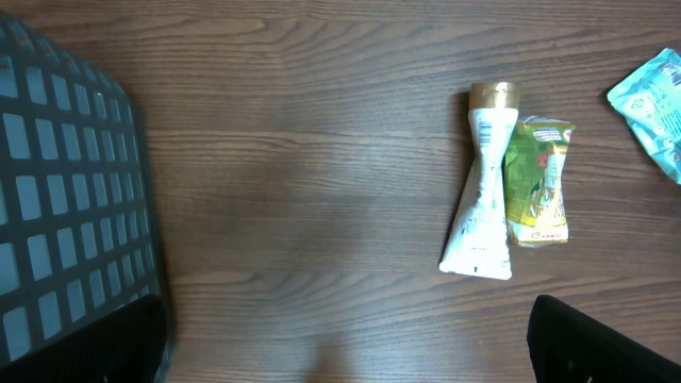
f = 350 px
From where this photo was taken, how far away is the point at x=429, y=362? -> 41.2 cm
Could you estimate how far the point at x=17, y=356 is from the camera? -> 18.7 cm
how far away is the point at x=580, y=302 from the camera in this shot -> 40.6 cm
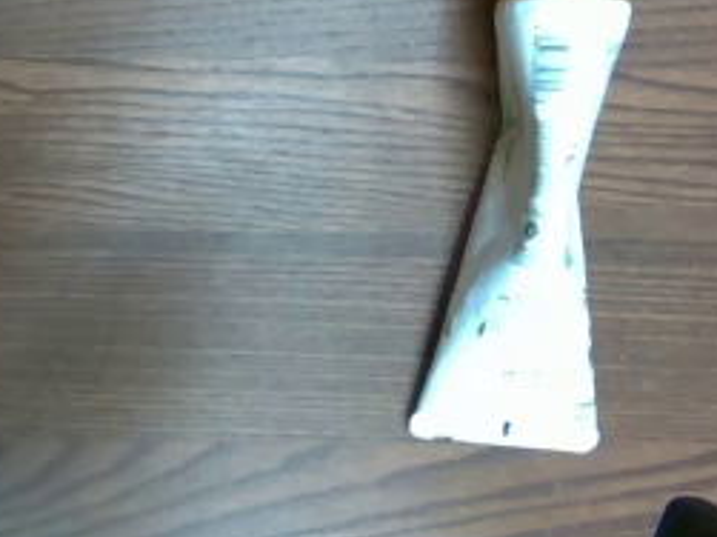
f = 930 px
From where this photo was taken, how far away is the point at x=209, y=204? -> 39.0 cm
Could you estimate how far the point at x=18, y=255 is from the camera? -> 37.4 cm
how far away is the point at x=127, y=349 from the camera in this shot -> 39.0 cm
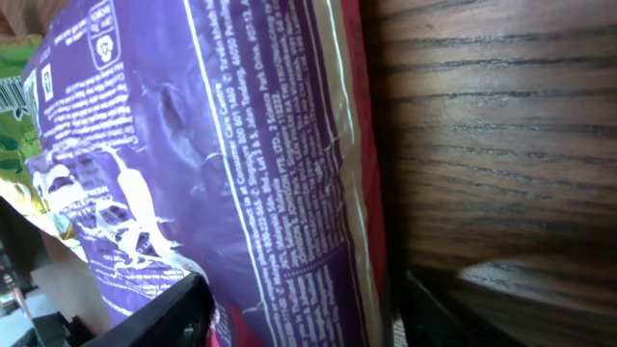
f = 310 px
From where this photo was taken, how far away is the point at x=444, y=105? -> 7.9 cm
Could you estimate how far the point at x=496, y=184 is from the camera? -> 7.7 cm
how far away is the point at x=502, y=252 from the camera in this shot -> 8.0 cm
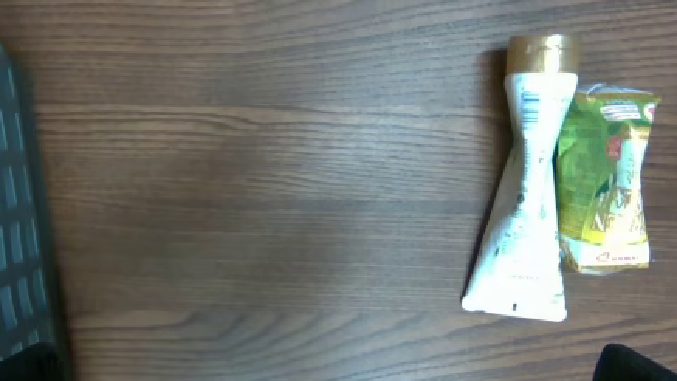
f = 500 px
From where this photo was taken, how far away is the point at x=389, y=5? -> 38.8 cm
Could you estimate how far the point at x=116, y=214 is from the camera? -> 39.1 cm
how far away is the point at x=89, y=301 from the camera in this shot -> 39.5 cm
